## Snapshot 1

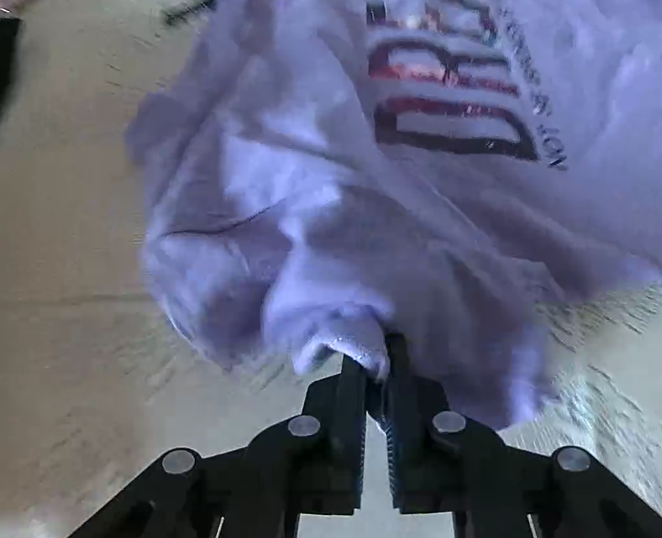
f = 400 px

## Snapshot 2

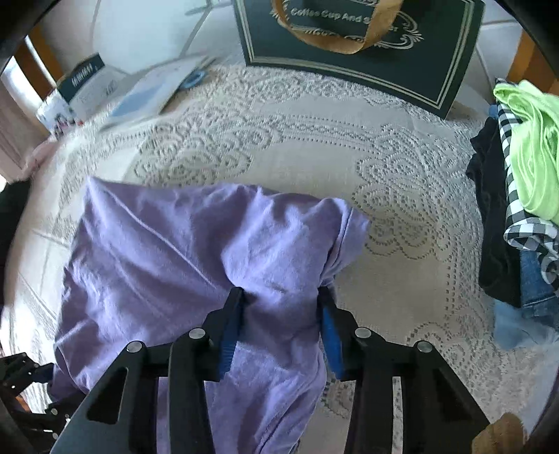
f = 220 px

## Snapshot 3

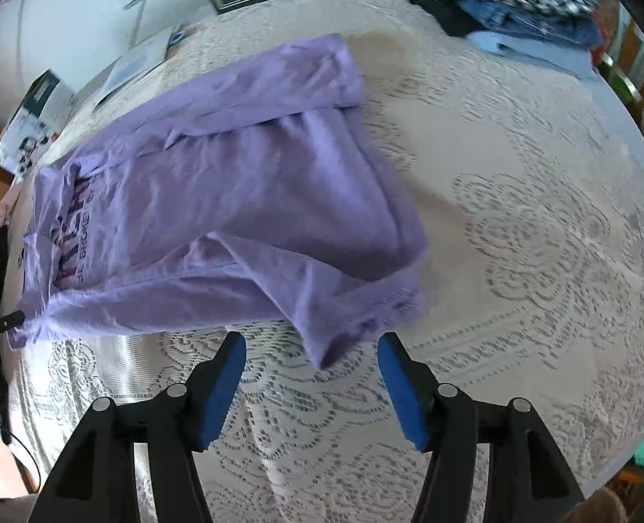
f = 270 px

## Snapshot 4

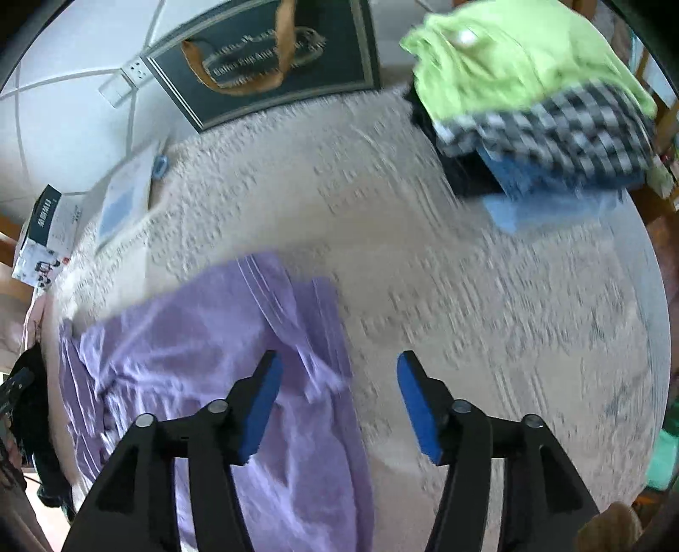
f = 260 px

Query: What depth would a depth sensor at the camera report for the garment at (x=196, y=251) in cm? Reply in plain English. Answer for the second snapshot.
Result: Somewhere near 12.9 cm.
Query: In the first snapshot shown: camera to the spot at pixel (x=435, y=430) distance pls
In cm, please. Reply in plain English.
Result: Roughly 7.6 cm.
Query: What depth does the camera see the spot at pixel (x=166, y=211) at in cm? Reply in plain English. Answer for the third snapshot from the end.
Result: Its depth is about 14.6 cm.
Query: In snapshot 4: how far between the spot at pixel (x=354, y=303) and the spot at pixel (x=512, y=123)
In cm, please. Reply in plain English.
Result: Just about 18.0 cm.
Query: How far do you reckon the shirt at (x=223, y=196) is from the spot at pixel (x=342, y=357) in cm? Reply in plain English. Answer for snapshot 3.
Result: Around 13.3 cm.
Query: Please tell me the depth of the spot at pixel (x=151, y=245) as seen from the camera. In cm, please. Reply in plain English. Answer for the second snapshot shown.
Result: Roughly 13.3 cm.
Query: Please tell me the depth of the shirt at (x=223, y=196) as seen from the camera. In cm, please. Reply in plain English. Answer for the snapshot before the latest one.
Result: Around 18.1 cm.
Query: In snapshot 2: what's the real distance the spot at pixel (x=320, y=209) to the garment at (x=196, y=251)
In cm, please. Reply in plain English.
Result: The distance is about 8.1 cm.
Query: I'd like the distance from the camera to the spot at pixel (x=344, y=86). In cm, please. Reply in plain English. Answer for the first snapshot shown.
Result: Maybe 19.7 cm.
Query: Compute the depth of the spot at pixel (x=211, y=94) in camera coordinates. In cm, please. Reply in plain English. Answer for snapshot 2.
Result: I'd estimate 22.1 cm.
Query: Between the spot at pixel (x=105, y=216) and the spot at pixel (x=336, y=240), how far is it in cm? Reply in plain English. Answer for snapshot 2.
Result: They're about 19.4 cm apart.
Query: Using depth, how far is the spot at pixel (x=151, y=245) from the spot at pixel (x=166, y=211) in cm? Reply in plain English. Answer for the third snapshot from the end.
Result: Best guess: 2.9 cm.
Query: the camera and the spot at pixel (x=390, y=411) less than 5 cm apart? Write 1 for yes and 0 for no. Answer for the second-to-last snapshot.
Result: 0
